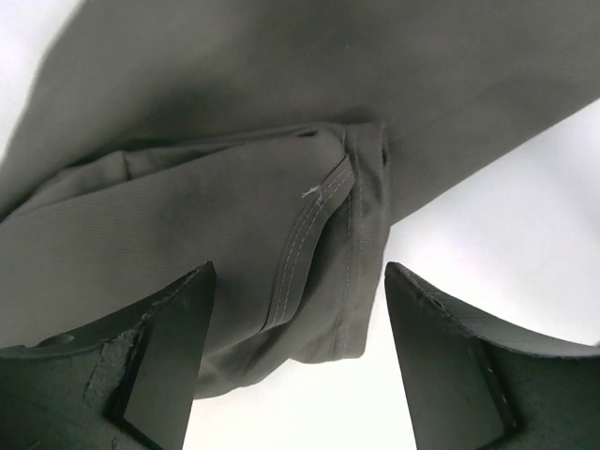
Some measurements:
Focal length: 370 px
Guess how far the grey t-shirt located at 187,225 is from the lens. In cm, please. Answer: It's about 14.9 centimeters away.
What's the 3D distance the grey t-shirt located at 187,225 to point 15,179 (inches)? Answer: Somewhere around 4.0 inches.
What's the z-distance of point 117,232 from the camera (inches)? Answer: Somewhere near 5.9 inches.
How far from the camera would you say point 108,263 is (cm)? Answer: Approximately 15.0 centimeters.
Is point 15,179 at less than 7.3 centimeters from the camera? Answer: No.
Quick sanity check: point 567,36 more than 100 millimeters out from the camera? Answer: Yes.
